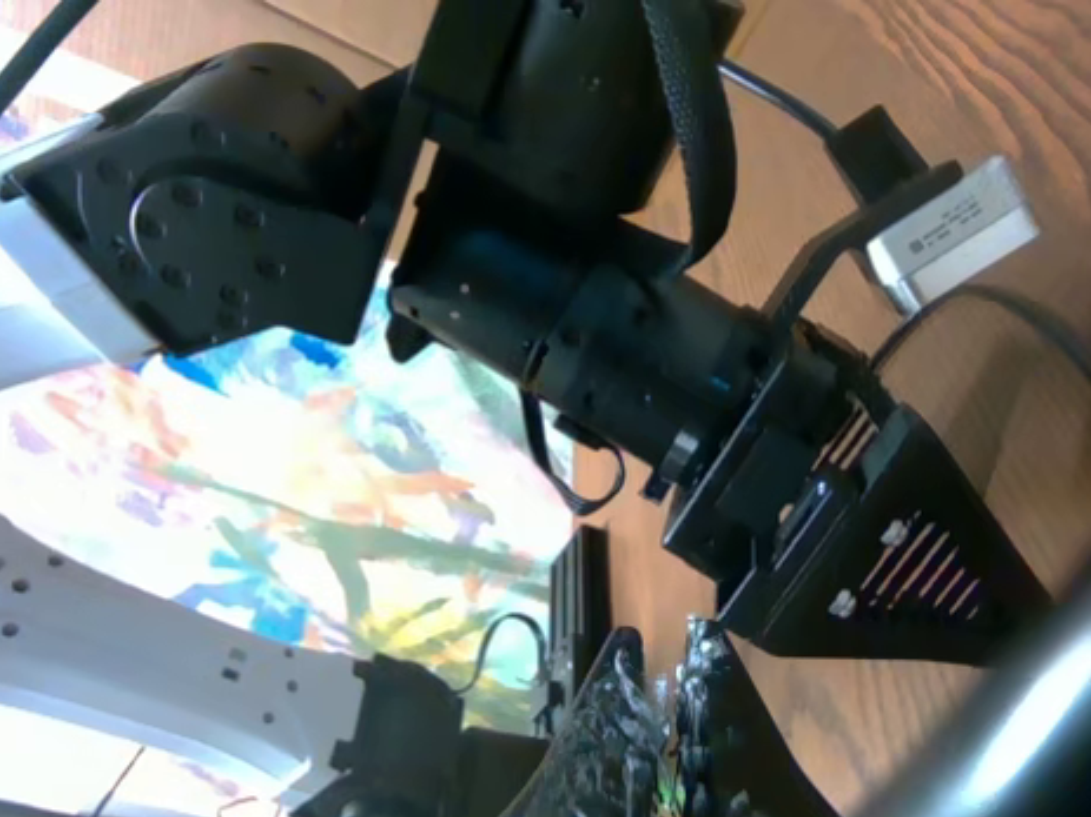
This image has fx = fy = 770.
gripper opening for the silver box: 23 millimeters.
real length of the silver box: 42 millimeters.
